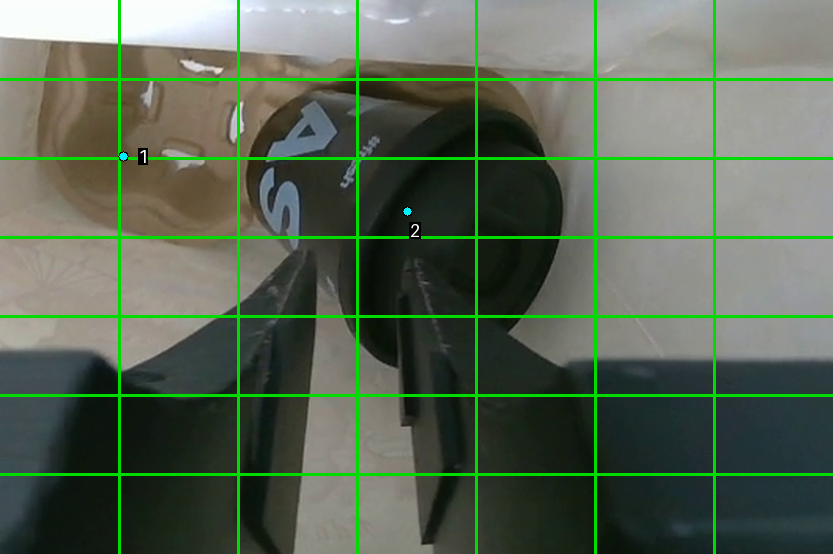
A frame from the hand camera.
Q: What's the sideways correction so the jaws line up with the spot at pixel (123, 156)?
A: 8.0cm to the left, roughly.
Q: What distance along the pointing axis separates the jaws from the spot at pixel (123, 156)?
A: Roughly 5.9cm.
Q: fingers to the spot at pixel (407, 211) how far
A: Looks like 3.3cm.
